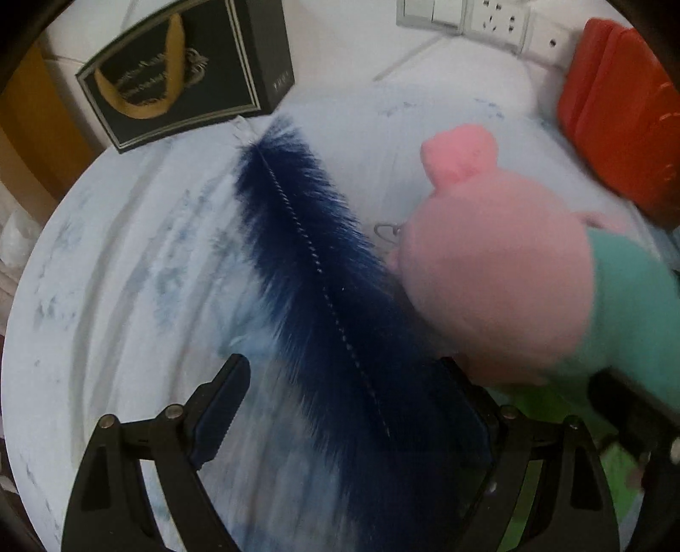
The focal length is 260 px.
What's the additional depth of the spot at (200, 295) compared with the spot at (287, 419)? No need to be exact. Don't use digits. Answer: Three centimetres.
What's the additional depth of the spot at (330, 474) compared with the spot at (206, 453)? No need to be exact. Don't use digits. Answer: Four centimetres.
What's the additional depth of the spot at (292, 77) compared with the spot at (372, 401)? No need to be exact. Don't use digits. Answer: Sixteen centimetres.
Tell me the distance from the viewpoint to the spot at (372, 148). No need to be exact. Don't use digits. Answer: Nineteen centimetres.
What distance is there between the spot at (372, 148) and the spot at (330, 474)? No need to be exact. Don't use digits. Answer: Twenty-three centimetres.
What is the Euclidean distance between the spot at (372, 401) and the spot at (287, 419)? No need to be exact. Don't use digits. Answer: Four centimetres.
